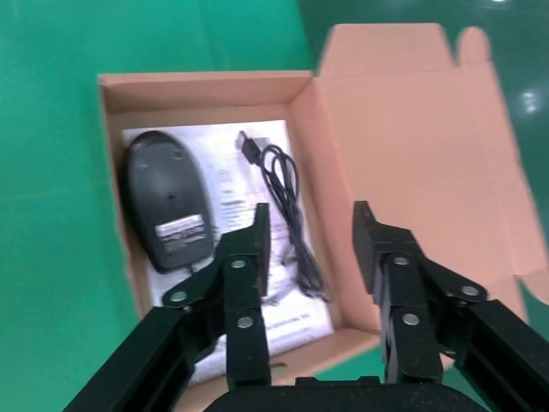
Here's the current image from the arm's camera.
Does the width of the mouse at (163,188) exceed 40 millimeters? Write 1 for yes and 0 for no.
1
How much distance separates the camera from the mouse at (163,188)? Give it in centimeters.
28.5 centimeters.
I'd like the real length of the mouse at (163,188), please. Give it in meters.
0.108 meters.
